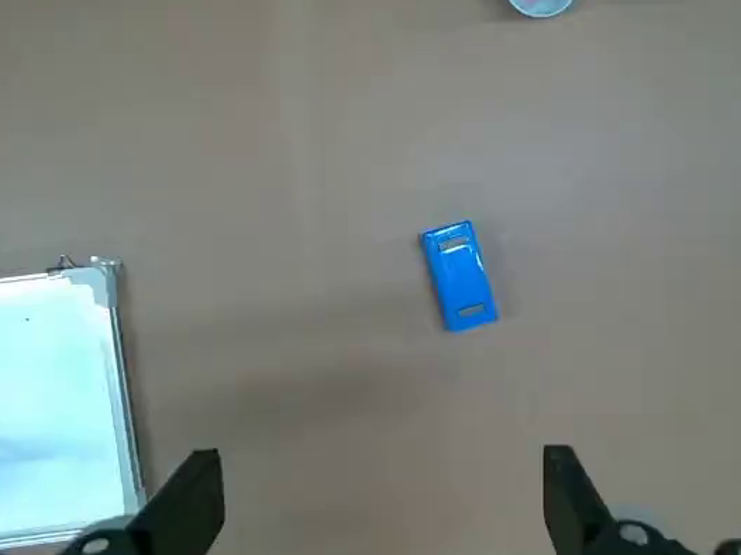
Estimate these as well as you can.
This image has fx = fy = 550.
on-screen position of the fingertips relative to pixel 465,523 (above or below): above
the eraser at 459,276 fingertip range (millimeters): 409
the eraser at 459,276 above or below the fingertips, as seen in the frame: above
